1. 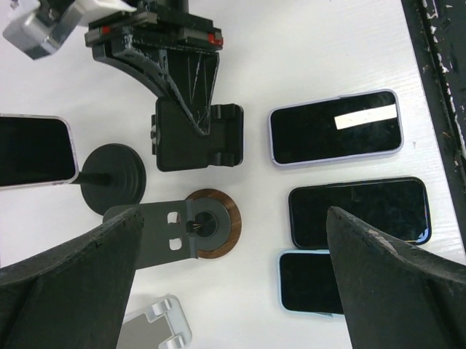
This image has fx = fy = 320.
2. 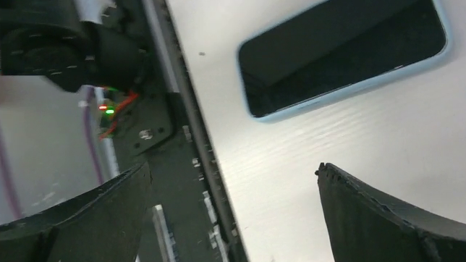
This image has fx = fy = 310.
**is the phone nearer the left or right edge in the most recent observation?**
right

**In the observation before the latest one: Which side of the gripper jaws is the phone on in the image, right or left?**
right

